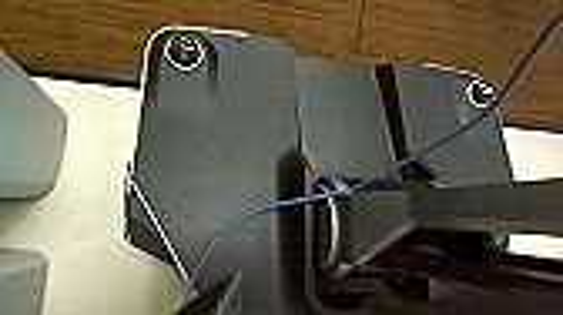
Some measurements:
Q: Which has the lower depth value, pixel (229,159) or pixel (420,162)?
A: pixel (229,159)
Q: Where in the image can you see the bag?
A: not in this picture
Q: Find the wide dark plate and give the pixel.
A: (219,152)
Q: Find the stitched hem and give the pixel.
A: no stitched hem visible
